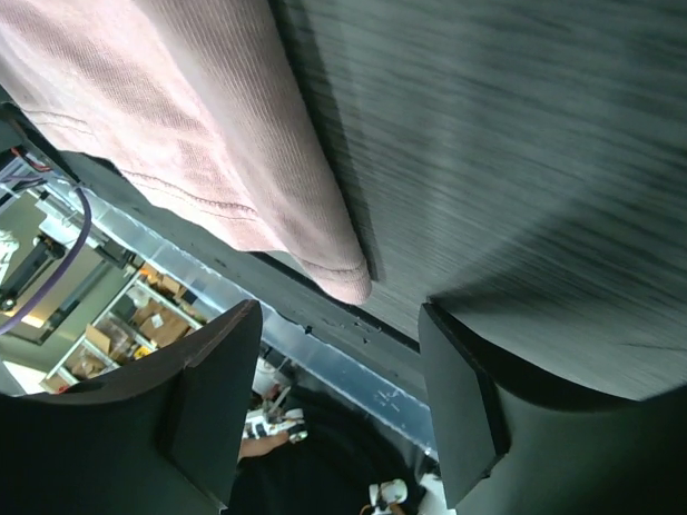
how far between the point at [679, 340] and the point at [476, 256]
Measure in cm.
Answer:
Approximately 4.2 centimeters.
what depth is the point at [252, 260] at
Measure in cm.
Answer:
Approximately 26.3 centimeters.
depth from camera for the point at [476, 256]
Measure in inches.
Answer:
Approximately 4.0 inches.
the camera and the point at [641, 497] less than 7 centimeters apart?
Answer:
Yes.
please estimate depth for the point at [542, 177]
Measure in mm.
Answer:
Approximately 69 millimeters.
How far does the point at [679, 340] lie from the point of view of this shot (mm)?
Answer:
Approximately 83 millimeters.
